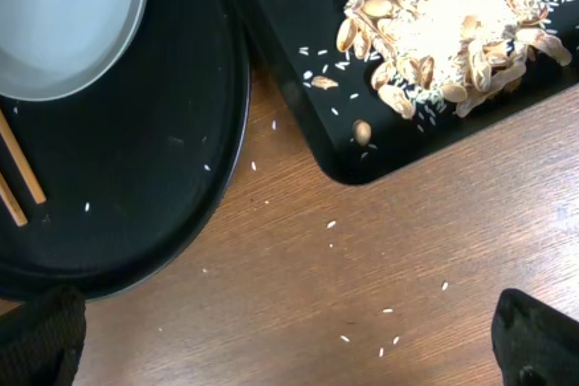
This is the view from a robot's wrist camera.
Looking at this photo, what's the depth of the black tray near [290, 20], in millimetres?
300 mm
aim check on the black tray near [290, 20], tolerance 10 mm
no
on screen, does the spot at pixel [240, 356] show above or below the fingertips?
below
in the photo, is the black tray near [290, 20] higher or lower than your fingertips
higher
